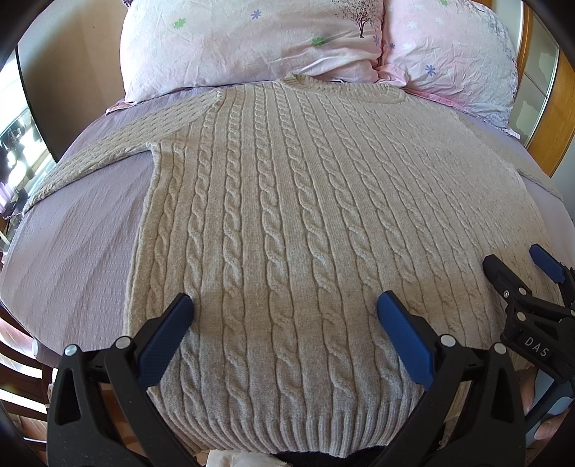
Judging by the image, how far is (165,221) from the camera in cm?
14.6

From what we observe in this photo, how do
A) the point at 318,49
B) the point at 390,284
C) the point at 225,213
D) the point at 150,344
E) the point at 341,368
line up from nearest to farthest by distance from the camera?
the point at 150,344 → the point at 341,368 → the point at 390,284 → the point at 225,213 → the point at 318,49

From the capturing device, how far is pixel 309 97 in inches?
10.76

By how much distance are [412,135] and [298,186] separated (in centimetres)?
18.4

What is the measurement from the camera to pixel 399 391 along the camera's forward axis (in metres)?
0.086

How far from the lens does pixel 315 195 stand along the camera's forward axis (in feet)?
0.532

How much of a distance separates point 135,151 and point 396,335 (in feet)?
1.032

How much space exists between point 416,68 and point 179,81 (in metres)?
0.483

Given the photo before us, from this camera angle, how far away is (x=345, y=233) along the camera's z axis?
0.473 feet

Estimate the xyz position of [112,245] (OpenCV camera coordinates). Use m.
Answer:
(-0.152, 0.012, 0.146)

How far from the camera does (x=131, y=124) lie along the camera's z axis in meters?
0.265

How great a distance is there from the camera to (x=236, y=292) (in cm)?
12.2

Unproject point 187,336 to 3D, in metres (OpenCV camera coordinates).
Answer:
(-0.057, 0.059, 0.106)

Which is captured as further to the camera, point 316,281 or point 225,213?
point 225,213

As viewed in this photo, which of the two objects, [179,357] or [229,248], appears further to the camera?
[229,248]

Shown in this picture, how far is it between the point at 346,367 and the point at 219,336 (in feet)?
0.231

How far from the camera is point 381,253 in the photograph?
0.446 ft

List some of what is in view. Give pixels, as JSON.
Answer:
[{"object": "lavender bedsheet", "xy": [72, 244]}, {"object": "beige cable-knit sweater", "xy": [288, 223]}]
